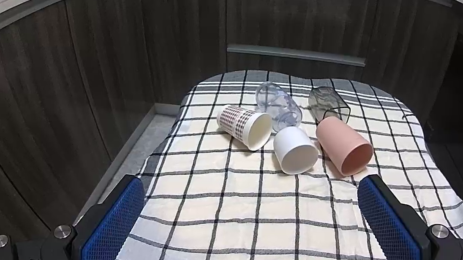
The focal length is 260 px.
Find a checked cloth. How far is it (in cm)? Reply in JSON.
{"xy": [254, 239], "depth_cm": 32.6}
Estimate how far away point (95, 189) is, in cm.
80.7
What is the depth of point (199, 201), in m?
0.377
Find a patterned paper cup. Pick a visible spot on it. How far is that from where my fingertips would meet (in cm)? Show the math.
Where the fingertips would meet: pixel (250, 170), depth: about 13.1 cm
Patterned paper cup: pixel (244, 126), depth: about 45.7 cm
Forward = object depth - fingertip depth = 45.7 - 13.1 = 32.6 cm
Right of the fingertips: about -1.0 cm
Down from the fingertips: about 0.7 cm
Distance = sqrt(forward^2 + right^2 + down^2) = sqrt(32.6^2 + (-1.0)^2 + 0.7^2) = 32.6 cm
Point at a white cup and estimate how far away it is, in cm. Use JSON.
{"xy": [295, 149], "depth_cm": 40.6}
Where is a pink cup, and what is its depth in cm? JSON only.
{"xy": [344, 147], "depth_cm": 41.2}
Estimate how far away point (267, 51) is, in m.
1.053
